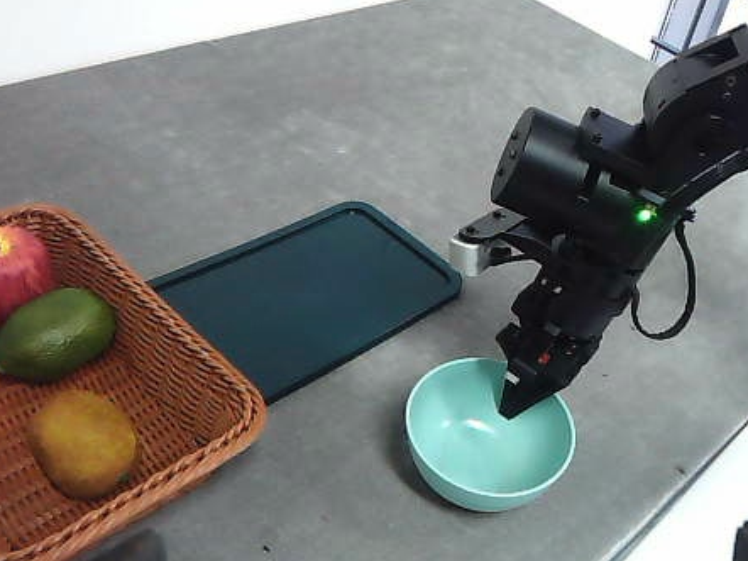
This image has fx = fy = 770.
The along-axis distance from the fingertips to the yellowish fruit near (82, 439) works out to 31.8 cm.
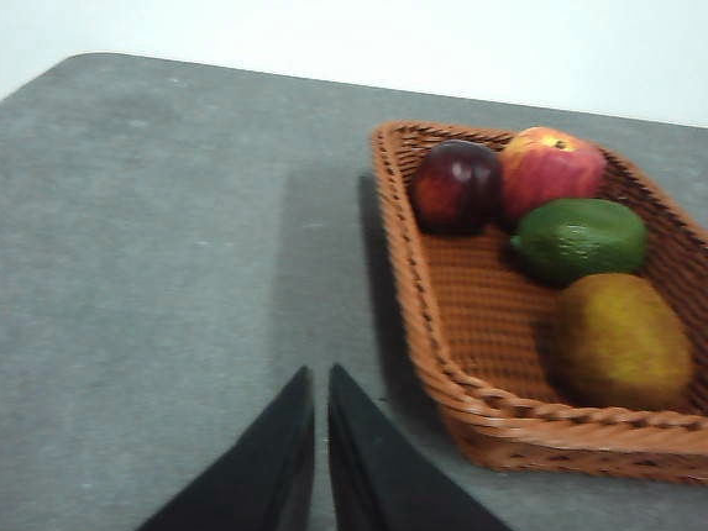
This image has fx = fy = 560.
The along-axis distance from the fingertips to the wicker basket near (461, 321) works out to 17.9 cm.
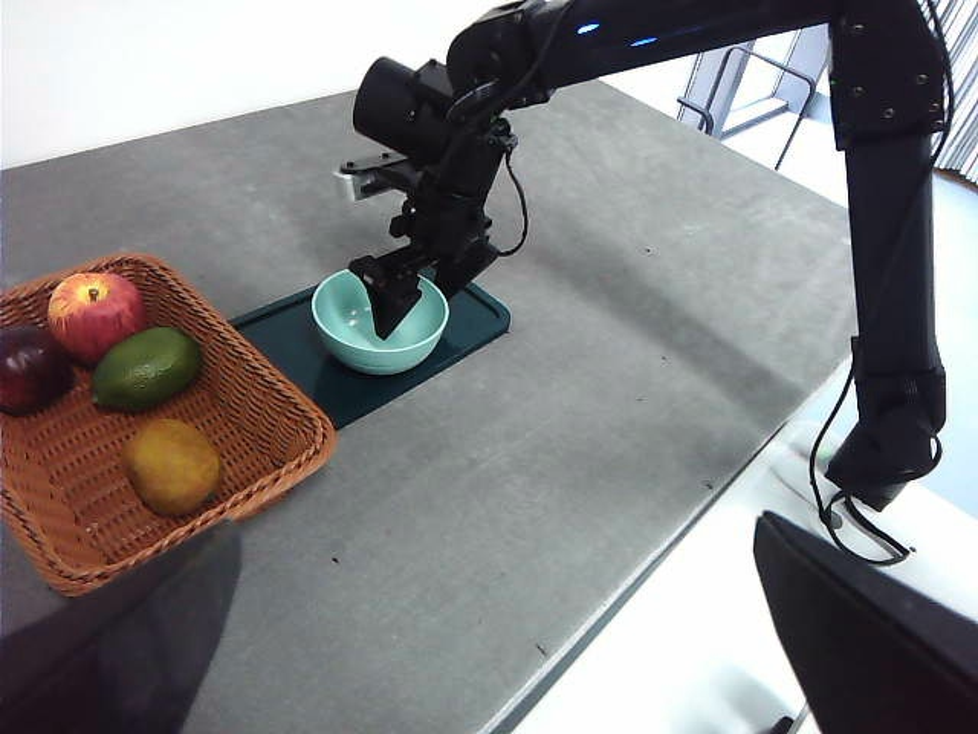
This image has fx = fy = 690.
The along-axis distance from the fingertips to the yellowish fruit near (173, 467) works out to 31.5 cm.
